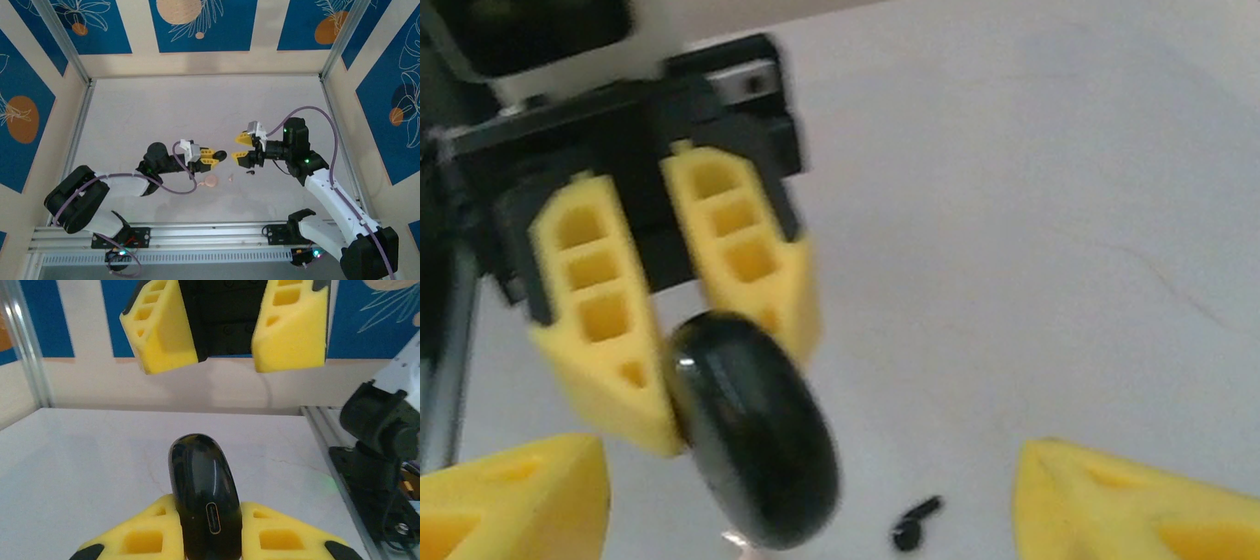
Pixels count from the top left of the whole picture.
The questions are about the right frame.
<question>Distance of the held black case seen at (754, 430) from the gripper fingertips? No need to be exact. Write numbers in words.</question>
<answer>Four centimetres</answer>
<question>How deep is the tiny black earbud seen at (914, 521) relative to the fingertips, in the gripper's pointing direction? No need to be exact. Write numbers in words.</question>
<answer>Sixteen centimetres</answer>
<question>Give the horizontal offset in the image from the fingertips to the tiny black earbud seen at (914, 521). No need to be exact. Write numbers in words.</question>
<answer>Five centimetres right</answer>
